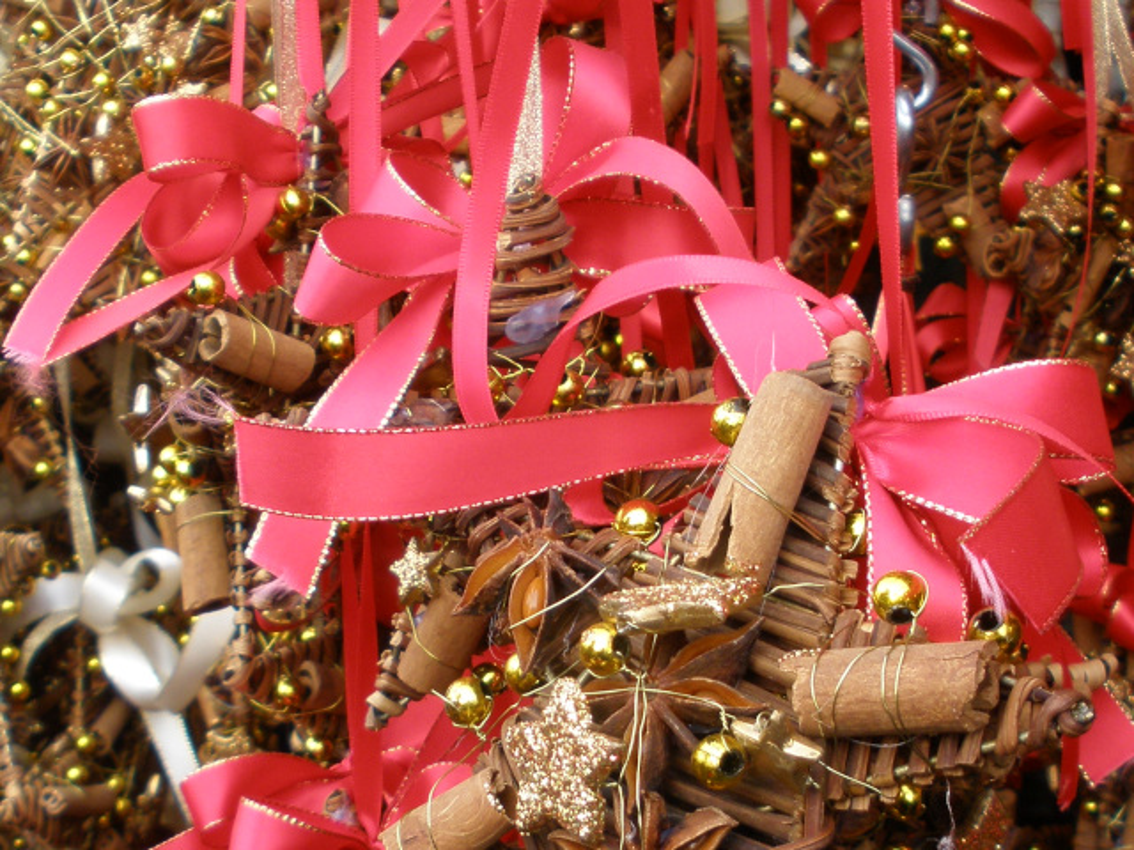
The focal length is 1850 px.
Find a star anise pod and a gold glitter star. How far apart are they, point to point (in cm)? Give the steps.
Star anise pod: pixel (674, 698), depth: about 30.1 cm
Gold glitter star: pixel (562, 765), depth: about 29.1 cm
Offset in the image plane: about 2.0 cm
Depth offset = 30.1 - 29.1 = 1.0 cm
Distance = sqrt(offset in the image plane^2 + depth offset^2) = sqrt(2.0^2 + 1.0^2) = 2.2 cm
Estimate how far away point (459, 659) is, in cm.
34.8
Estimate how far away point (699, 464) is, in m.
0.346
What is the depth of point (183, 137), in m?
0.394
